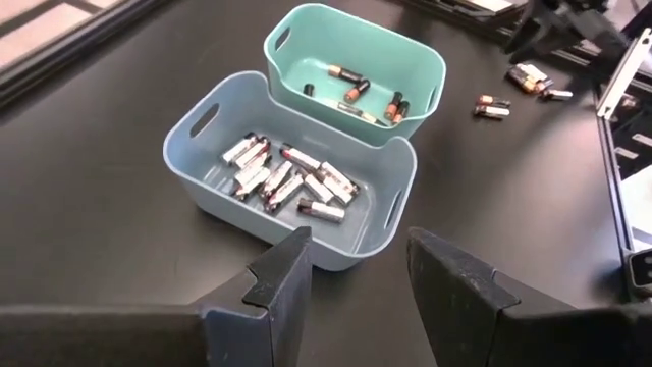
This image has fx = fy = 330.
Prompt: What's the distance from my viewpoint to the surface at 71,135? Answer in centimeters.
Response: About 34.9 cm.

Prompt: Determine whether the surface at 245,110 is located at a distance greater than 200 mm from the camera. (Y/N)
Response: Y.

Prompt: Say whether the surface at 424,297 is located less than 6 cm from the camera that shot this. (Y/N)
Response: N.

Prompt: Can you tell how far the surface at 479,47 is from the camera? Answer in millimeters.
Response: About 617 mm.

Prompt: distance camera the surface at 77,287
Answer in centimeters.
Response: About 27.4 cm.

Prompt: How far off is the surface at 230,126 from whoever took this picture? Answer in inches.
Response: About 14.2 in.

